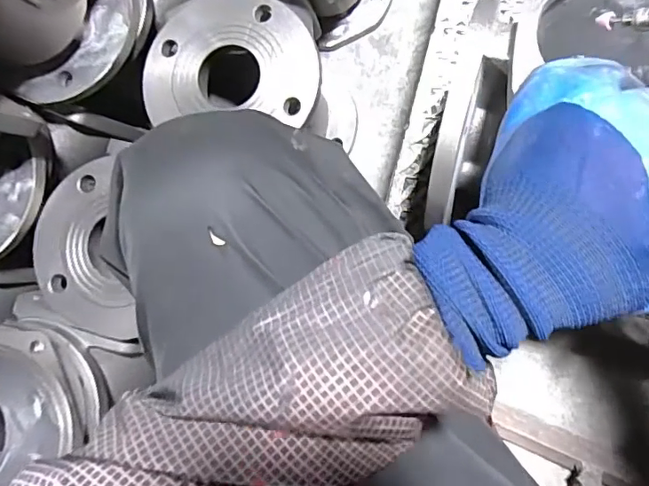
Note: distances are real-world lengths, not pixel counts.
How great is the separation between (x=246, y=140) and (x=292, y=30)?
27.3 cm

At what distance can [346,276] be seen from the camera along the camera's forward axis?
0.694 feet

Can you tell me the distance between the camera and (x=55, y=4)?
47.2cm

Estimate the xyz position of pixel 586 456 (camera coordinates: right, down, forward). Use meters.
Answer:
(0.317, 0.257, 0.588)

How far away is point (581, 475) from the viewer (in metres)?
0.568

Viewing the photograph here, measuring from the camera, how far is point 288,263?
26.5cm

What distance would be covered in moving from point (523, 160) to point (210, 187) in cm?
15.0

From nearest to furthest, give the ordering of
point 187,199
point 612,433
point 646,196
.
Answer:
point 646,196 → point 187,199 → point 612,433

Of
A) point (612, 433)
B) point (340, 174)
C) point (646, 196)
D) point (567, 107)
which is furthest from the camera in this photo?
point (612, 433)

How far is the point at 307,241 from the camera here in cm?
27.2

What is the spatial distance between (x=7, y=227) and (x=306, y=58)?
33.5 cm

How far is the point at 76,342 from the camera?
0.563 metres

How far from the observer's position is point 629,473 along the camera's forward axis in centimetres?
58.4

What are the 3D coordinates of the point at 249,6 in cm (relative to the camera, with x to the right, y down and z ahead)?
(-7.1, -23.4, 49.7)

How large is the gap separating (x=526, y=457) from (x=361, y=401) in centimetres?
57.0

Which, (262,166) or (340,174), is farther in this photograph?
(340,174)

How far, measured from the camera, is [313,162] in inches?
11.41

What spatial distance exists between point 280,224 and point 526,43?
0.169 meters

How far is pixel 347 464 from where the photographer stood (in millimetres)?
218

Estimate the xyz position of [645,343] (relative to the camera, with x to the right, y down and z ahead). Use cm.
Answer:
(40.0, 12.6, 58.2)

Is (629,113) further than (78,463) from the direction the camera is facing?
No

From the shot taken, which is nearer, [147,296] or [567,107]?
[567,107]

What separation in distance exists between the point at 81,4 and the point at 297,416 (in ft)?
1.538
